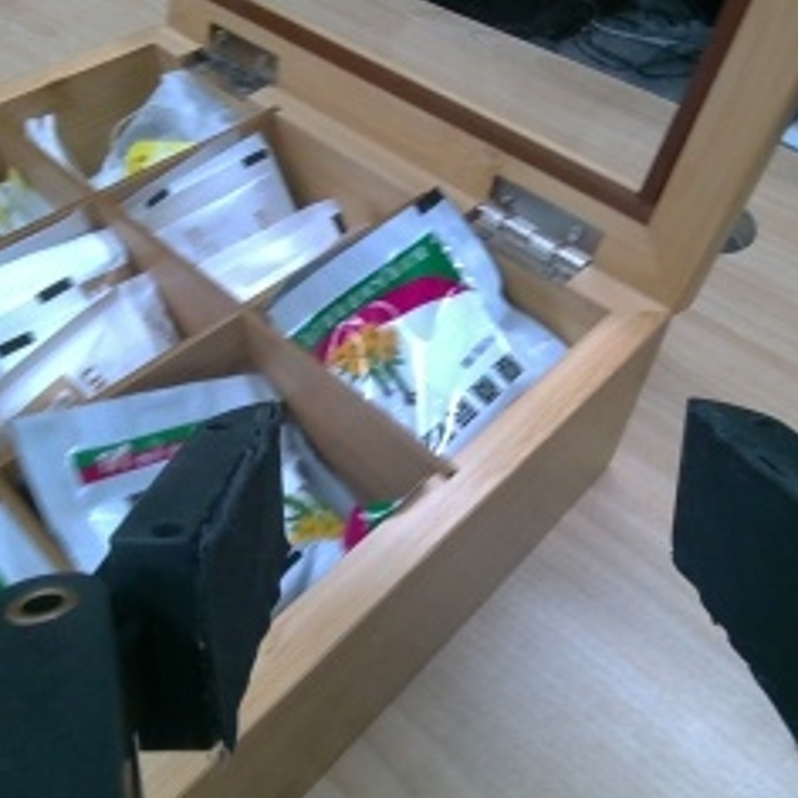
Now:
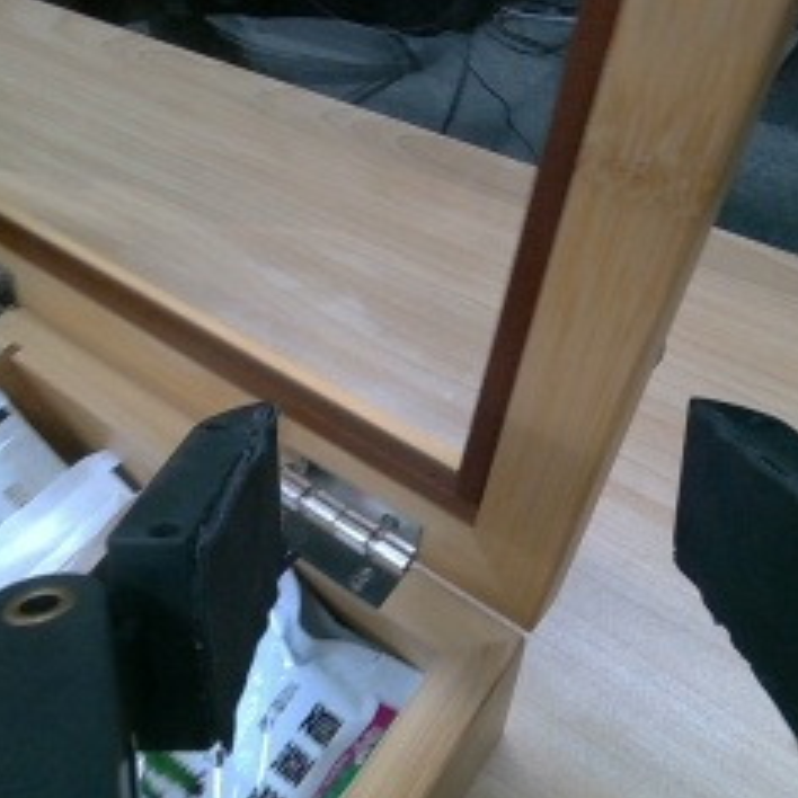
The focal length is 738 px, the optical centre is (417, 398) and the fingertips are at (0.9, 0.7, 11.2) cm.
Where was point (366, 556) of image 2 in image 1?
[552, 259]
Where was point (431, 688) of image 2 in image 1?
[598, 334]
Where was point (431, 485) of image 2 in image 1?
[618, 197]
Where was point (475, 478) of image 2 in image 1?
[653, 191]
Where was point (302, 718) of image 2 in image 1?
[495, 360]
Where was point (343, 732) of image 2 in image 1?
[522, 378]
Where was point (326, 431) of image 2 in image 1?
[537, 162]
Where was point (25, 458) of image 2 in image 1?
[272, 193]
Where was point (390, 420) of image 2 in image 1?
[590, 158]
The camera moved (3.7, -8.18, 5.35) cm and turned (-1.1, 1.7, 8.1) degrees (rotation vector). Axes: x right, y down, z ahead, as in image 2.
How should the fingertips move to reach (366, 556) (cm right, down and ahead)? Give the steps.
In image 1: (552, 259)
Lens distortion: small
With the camera's turn undone = (552, 259) rotated by (1.1, -1.7, -8.1) degrees = (508, 229)
Disparity in y = 229 - 556 = -327 px
Pixels from centre = 229 - 398 = -169 px
Depth = (focal length * move down - pixels from centre * move ahead) / disparity = (738 * (-8.18) - (-169) * 5.35) / (-327) = (-6036.84 - (-904.15)) / (-327) = -5132.69 / (-327) = 15.7 cm
Right of the camera = (x - centre x) * depth / focal length = (366 - 417) * 15.7 / 738 = -1.1 cm
Down from the camera = (y - centre y) * depth / focal length = (556 - 398) * 15.7 / 738 = 3.4 cm
Offset = (right, down, depth) - fingertips = (-1.1, 3.4, 15.7) - (0.9, 0.7, 11.2) = (-2.0, 2.7, 4.5) cm
Between the fingers? no
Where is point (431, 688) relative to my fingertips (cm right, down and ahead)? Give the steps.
In image 1: (598, 334)
Lens distortion: small
With the camera's turn undone = (598, 334) rotated by (1.1, -1.7, -8.1) degrees = (564, 297)
Disparity in y = 297 - 688 = -391 px
Pixels from centre = 297 - 398 = -101 px
Depth = (focal length * move down - pixels from centre * move ahead) / disparity = (738 * (-8.18) - (-101) * 5.35) / (-391) = (-6036.84 - (-540.35)) / (-391) = -5496.49 / (-391) = 14.1 cm
Right of the camera = (x - centre x) * depth / focal length = (431 - 417) * 14.1 / 738 = 0.3 cm
Down from the camera = (y - centre y) * depth / focal length = (688 - 398) * 14.1 / 738 = 5.5 cm
Offset = (right, down, depth) - fingertips = (0.3, 5.5, 14.1) - (0.9, 0.7, 11.2) = (-0.6, 4.8, 2.9) cm
Between the fingers? no
